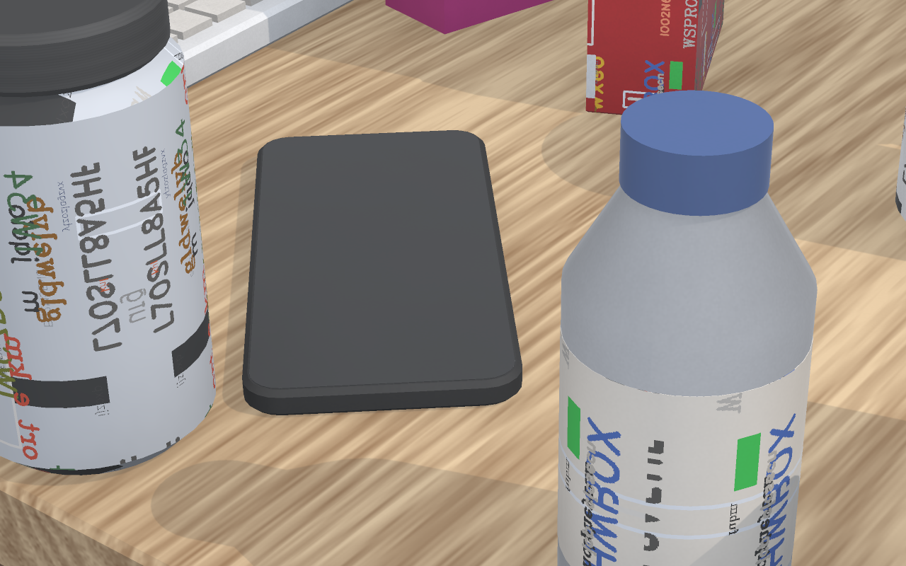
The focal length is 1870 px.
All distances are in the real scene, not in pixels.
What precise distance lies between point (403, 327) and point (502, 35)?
8.90 inches

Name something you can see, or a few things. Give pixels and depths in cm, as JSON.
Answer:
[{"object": "phone", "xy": [377, 276], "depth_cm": 53.5}]

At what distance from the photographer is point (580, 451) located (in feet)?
1.286

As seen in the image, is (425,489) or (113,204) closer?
(113,204)

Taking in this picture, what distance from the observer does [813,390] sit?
49.6 cm

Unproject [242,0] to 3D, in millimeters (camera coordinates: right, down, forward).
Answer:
(-79, -106, 701)

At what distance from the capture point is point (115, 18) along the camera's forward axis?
1.360 feet

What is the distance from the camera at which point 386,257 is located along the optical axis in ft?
1.787

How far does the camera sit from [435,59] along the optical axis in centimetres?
68.9

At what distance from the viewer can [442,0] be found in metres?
0.703

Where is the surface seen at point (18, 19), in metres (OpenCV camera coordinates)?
(-0.097, -0.059, 0.414)

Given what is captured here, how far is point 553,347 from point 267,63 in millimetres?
220

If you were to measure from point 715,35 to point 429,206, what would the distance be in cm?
17.1

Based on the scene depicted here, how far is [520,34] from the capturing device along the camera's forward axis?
27.87 inches

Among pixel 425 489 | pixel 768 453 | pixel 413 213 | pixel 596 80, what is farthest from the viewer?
pixel 596 80

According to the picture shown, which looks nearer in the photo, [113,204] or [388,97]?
[113,204]

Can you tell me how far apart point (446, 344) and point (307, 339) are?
0.038 meters

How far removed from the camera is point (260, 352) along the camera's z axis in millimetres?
501
